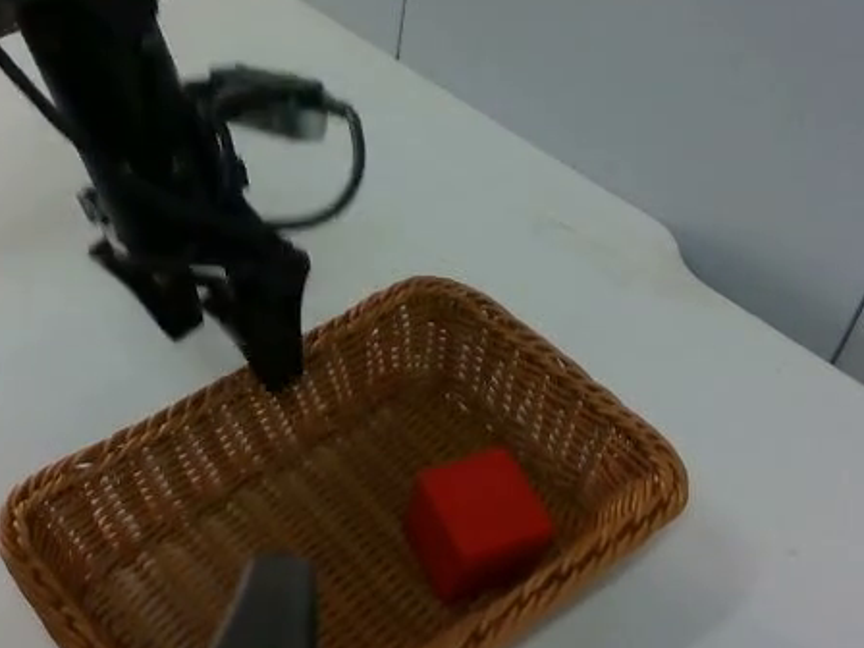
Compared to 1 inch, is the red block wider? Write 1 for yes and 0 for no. 1
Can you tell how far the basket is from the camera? 23.1 inches
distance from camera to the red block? 21.5 inches
